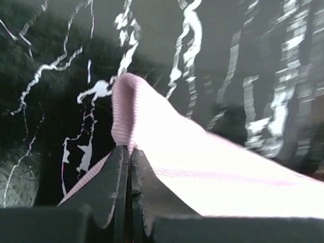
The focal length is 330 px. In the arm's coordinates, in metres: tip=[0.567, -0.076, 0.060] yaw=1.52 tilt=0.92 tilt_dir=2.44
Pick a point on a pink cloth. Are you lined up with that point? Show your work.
Pink cloth: at (234, 177)
Going straight down, the gripper lands at: (84, 137)
Offset right in the image ≈ 0.094 m
Offset up in the image ≈ -0.035 m
Image right, in the arm's axes = (cos(yaw), sin(yaw)) = (cos(1.52), sin(1.52)) = (0.051, 0.999)
Image up, in the arm's axes = (-sin(yaw), cos(yaw)) = (-0.999, 0.051)
Move = offset right × image right + offset up × image up = 0.094 × (0.051, 0.999) + (-0.035) × (-0.999, 0.051) = (0.040, 0.092) m
New position = tip + move = (0.567, -0.076) + (0.040, 0.092) = (0.607, 0.016) m
Distance to move = √(0.040² + 0.092²) = 0.100 m
Lined up (within 0.02 m)? 0.100 ≥ 0.02, so no
